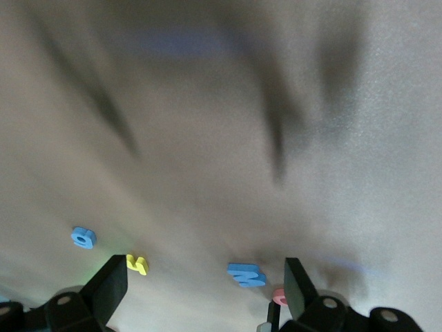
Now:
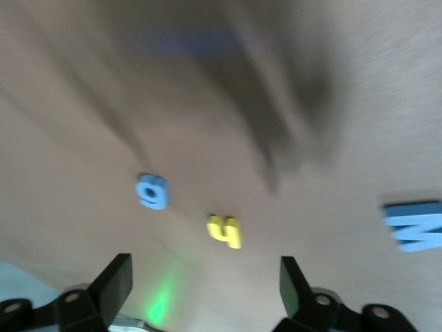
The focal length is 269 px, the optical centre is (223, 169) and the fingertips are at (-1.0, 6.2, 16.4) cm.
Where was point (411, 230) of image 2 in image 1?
[240, 277]
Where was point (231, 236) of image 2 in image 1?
[140, 268]
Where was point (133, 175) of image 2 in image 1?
[69, 226]
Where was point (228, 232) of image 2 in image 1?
[138, 266]
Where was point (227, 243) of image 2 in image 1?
[139, 270]
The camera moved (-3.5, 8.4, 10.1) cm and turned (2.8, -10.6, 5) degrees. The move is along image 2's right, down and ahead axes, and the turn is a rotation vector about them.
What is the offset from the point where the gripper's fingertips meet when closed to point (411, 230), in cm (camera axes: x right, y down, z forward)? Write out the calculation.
Match in image 1: (240, 277)
Lens distortion: small
Without the rotation = (240, 277) rotated by (-2.8, 10.6, -5) degrees = (303, 292)
Parallax in x = 303 - 411 = -108 px
Pixels from centre = 303 - 223 = 80 px
Depth = (focal length * move right - pixels from centre * move ahead) / parallax = (269 * (-3.5) - 80 * 10.1) / (-108) = (-941.5 - 808) / (-108) = -1749.5 / (-108) = 16.2 cm
Right of the camera: about 11.5 cm
Down from the camera: about 3.8 cm
Offset = (right, down, depth) - fingertips = (11.5, 3.8, 16.2) - (-1.0, 6.2, 16.4) = (12.5, -2.4, -0.2) cm
Between the fingers? no
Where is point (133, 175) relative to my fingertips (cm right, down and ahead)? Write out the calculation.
Match in image 1: (69, 226)
Lens distortion: small
Without the rotation = (69, 226) rotated by (-2.8, 10.6, -5) degrees = (133, 245)
Parallax in y = 245 - 175 = 70 px
Pixels from centre = 245 - 169 = 76 px
Depth = (focal length * move down - pixels from centre * move ahead) / parallax = (269 * 8.4 - 76 * 10.1) / 70 = (2259.6 - 767.6) / 70 = 1492 / 70 = 21.3 cm
Right of the camera = (x - centre x) * depth / focal length = (133 - 223) * 21.3 / 269 = -7.1 cm
Down from the camera = (y - centre y) * depth / focal length = (175 - 169) * 21.3 / 269 = 0.5 cm
Offset = (right, down, depth) - fingertips = (-7.1, 0.5, 21.3) - (-1.0, 6.2, 16.4) = (-6.1, -5.7, 4.9) cm
Between the fingers? no
